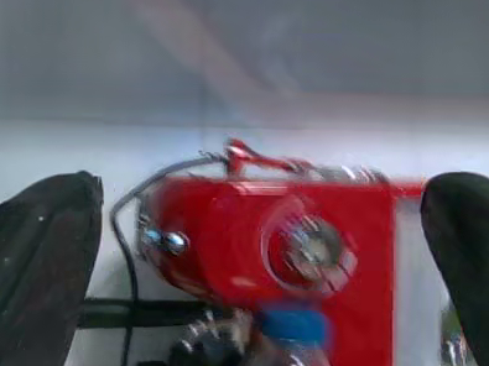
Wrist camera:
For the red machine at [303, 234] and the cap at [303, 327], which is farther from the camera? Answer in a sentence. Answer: Ranking the red machine at [303, 234] and the cap at [303, 327] by depth, the farther comes out as the red machine.
